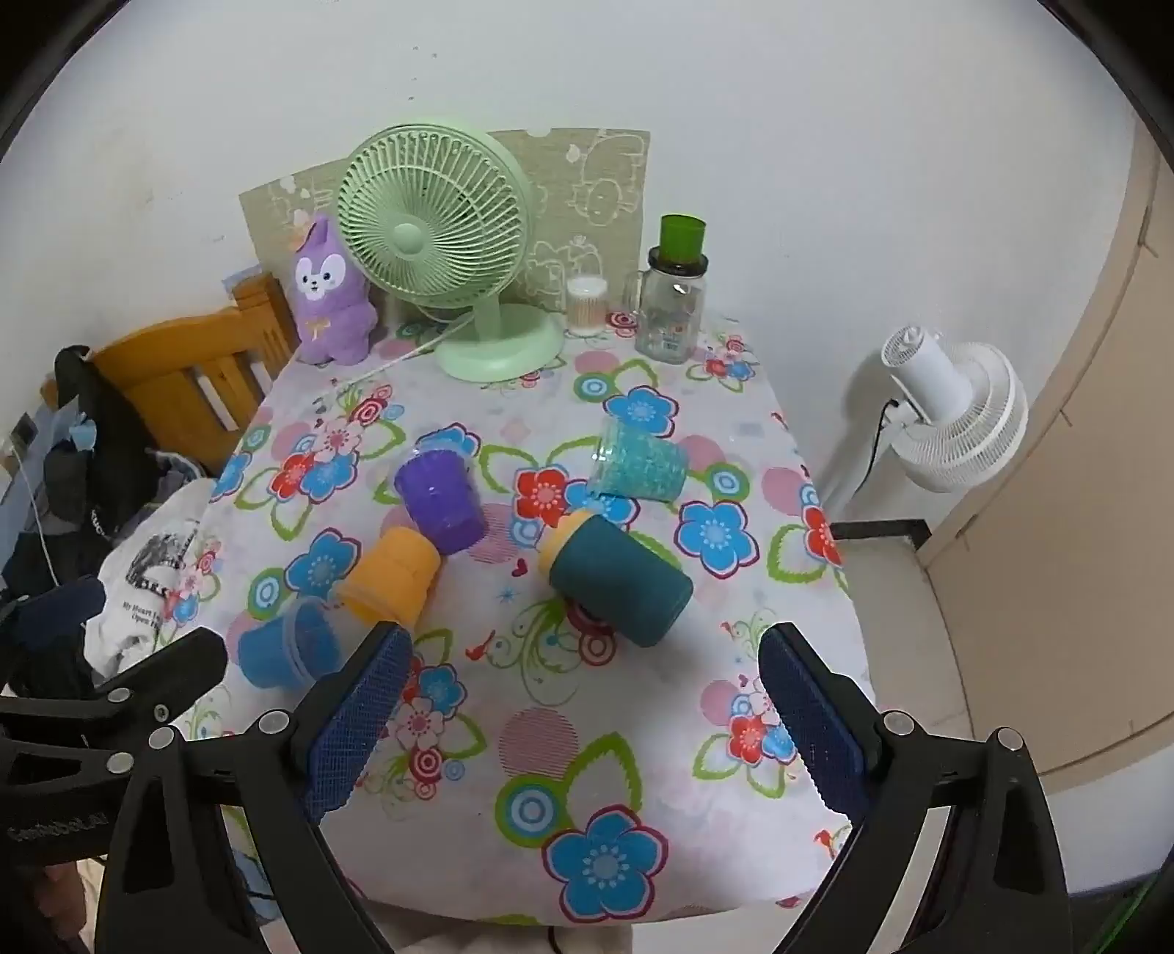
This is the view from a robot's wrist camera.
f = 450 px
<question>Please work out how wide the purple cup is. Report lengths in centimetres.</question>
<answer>5.9</answer>
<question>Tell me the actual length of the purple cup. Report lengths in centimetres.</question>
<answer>9.4</answer>
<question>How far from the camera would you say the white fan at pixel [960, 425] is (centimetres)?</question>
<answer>51.7</answer>
